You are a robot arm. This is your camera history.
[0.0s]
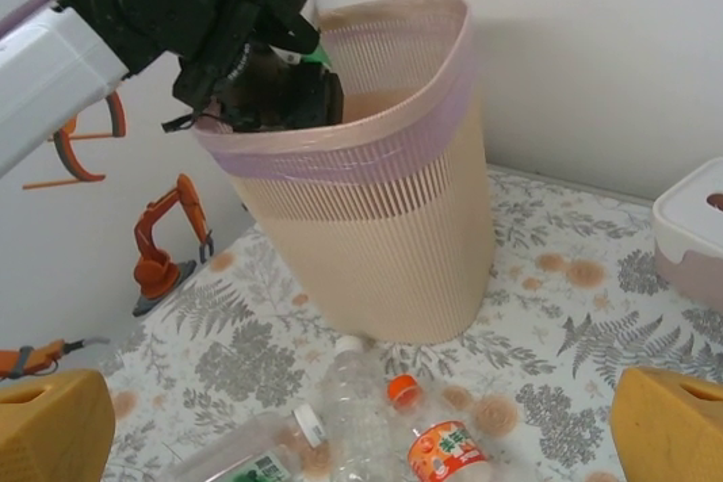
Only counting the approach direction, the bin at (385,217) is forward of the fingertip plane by 32.9 cm.
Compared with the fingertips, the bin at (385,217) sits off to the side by 2.1 cm right.
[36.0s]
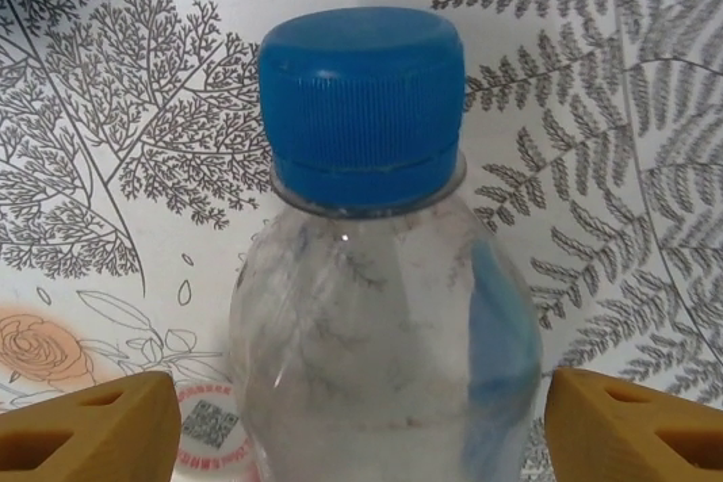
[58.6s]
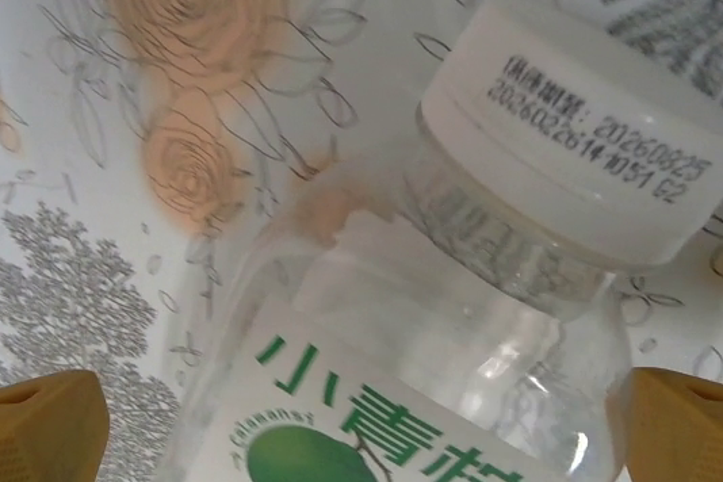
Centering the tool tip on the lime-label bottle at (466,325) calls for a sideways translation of 1.6 cm right.
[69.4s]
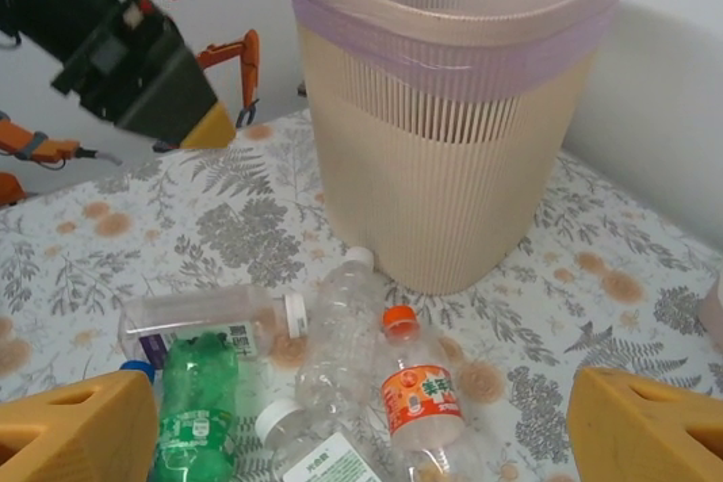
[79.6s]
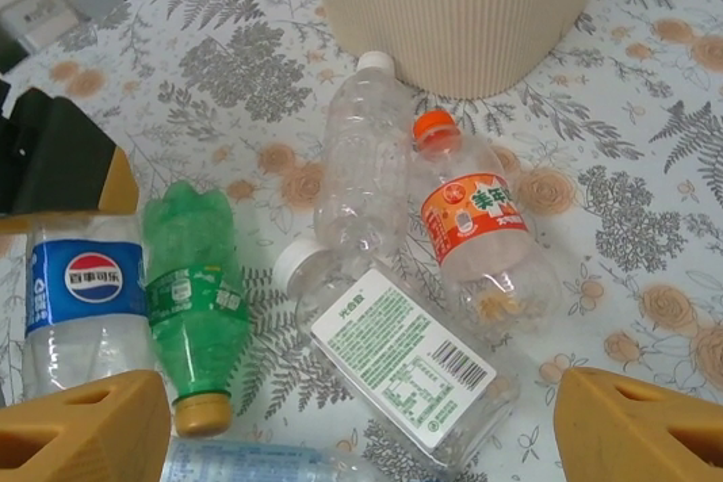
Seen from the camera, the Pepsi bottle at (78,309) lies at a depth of 25.5 cm.
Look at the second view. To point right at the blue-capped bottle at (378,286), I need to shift 0.2 cm right and 2.6 cm up.
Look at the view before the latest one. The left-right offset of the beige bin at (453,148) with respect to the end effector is 7.1 cm right.
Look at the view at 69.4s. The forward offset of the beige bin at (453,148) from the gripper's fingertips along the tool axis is 31.4 cm.
